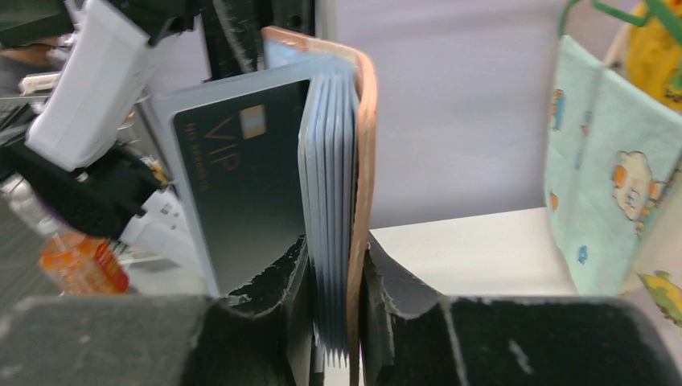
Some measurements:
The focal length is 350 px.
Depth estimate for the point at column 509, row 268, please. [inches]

The depth is 24.3 inches.

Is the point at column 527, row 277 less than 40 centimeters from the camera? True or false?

false

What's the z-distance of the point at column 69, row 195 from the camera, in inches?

Somewhere near 14.1 inches.

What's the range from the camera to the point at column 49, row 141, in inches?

That's 13.2 inches.

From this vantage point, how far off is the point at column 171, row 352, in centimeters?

The camera is 3.1 centimeters from the point at column 171, row 352.

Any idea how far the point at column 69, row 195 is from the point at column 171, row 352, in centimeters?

That's roughly 42.0 centimeters.

